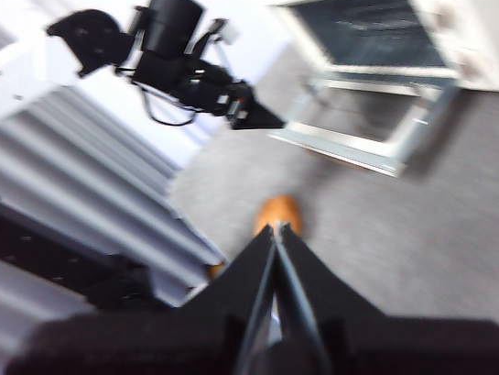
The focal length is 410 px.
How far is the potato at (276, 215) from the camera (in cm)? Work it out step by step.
Actual span ≈ 6.8 cm
Endpoints: (255, 215), (301, 215)
Span in the image = 301 − 255 = 46 px
Distance from the camera = focal length × actual span ÷ span in the image = 410 × 6.8 ÷ 46 = 60.6 cm
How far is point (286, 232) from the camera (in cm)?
12.1
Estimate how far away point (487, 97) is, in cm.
54.5
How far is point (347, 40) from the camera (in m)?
0.73
